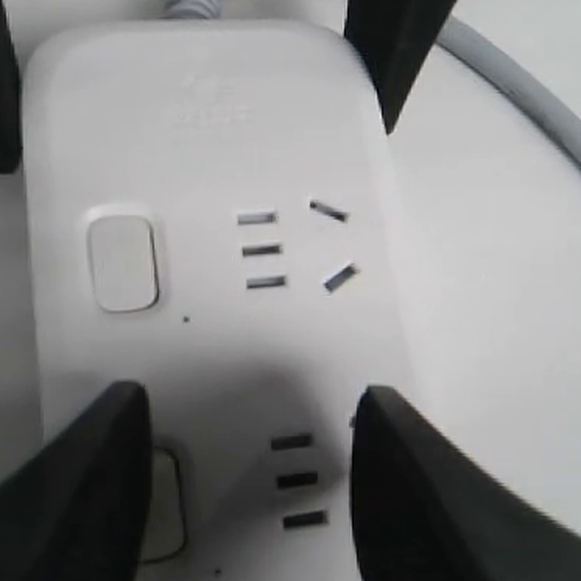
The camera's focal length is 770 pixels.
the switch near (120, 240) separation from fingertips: 4.7 cm
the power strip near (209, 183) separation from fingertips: 5.4 cm
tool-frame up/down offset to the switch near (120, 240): 3.0 cm up
